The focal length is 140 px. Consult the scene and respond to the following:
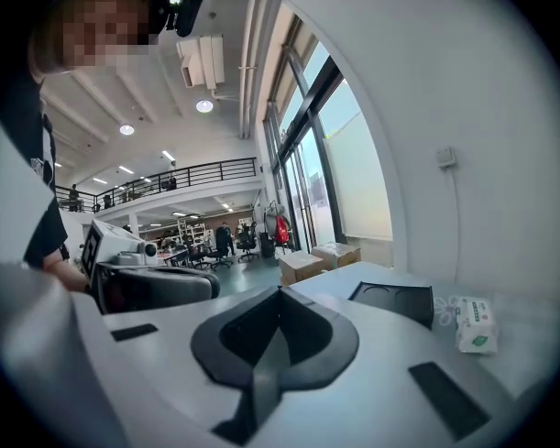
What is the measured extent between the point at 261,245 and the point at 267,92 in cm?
440.2

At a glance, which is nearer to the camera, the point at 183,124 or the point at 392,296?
the point at 392,296

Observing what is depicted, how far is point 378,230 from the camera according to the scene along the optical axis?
1.22 m

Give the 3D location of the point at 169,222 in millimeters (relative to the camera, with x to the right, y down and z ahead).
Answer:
(-4272, -50, 4525)

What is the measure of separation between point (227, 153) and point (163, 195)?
2.82 m

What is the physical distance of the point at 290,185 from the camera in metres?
3.20

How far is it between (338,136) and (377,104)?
895mm

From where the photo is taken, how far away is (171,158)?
4030 millimetres

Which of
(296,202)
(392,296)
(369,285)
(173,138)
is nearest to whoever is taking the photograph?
(392,296)

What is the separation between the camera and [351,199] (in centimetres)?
149.1

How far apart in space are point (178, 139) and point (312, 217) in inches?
219.28

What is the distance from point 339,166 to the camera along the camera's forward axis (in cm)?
153.9

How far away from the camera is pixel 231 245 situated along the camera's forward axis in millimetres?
4145

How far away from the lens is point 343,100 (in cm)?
113.3

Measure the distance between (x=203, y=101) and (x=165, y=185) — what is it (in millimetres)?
3210

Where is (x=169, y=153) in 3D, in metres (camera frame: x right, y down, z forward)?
(-4.127, -2.590, 3.989)

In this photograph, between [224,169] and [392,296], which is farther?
[224,169]

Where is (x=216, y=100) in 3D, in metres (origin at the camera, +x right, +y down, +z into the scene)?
(-2.144, -4.134, 3.451)

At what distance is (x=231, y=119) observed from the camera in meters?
4.44

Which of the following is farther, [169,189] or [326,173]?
[169,189]

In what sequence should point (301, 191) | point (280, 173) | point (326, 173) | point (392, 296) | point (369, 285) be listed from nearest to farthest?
point (392, 296) < point (369, 285) < point (326, 173) < point (301, 191) < point (280, 173)

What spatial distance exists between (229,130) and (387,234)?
5791 mm

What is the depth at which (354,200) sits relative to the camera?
1.45 metres
